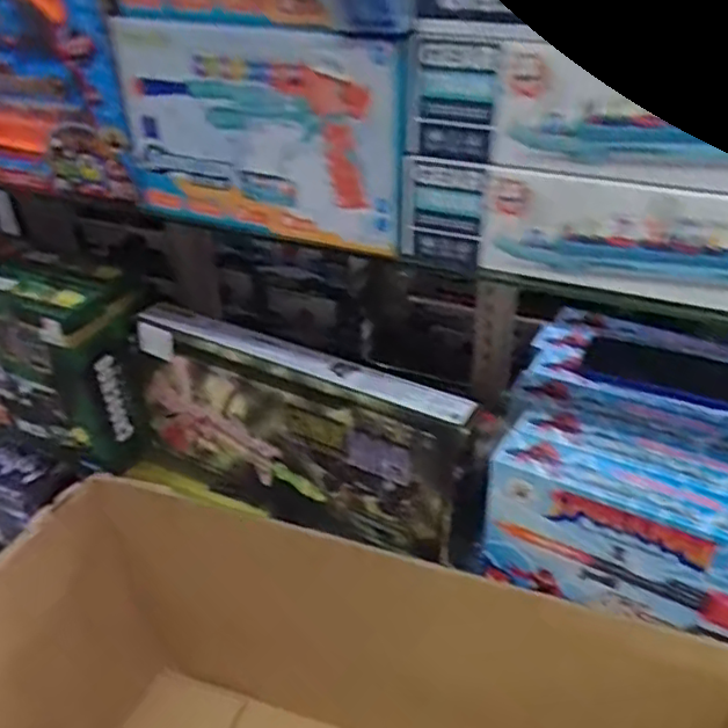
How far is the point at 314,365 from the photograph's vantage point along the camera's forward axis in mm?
769

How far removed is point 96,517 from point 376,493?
288 mm

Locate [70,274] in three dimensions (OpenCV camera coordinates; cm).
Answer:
(-35.8, -10.9, 86.8)

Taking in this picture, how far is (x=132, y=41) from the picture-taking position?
0.54m

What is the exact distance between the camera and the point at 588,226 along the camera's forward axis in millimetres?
485

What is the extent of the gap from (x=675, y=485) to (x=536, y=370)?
0.19 metres

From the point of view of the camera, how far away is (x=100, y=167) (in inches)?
25.08

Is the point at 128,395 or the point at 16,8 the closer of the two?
the point at 16,8

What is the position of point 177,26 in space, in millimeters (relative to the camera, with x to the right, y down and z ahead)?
(-136, -246, 520)

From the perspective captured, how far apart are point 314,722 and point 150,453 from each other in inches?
15.42

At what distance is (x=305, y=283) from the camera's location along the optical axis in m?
1.07

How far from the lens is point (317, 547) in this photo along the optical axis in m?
0.76

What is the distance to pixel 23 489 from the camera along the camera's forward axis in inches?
43.46

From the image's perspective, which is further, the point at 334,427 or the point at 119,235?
the point at 119,235

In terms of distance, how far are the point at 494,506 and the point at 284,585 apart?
265 millimetres

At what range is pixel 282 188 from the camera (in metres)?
0.57

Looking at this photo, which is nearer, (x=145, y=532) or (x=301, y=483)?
(x=145, y=532)

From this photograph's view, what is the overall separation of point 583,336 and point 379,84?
43.0 centimetres

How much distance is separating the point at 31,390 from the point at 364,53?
2.045ft

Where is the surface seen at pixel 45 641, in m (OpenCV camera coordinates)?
(-0.301, 0.263, 0.673)

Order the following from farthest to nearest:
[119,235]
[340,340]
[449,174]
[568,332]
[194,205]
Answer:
[119,235] > [340,340] > [568,332] > [194,205] > [449,174]

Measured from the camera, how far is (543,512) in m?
0.67

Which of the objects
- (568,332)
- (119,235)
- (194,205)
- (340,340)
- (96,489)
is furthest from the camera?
(119,235)
